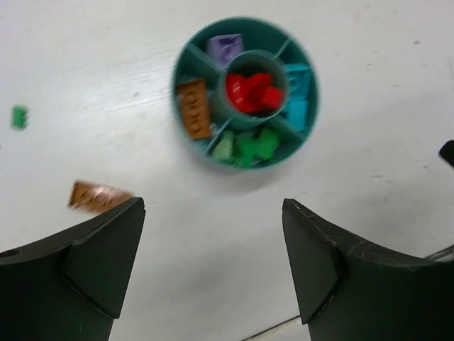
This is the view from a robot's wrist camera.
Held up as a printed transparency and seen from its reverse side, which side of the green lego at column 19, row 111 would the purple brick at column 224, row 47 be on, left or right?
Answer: Left.
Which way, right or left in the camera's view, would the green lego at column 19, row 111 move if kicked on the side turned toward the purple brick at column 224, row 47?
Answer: Left.
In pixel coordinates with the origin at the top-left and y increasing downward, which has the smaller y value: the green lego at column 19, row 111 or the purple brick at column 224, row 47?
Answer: The purple brick.
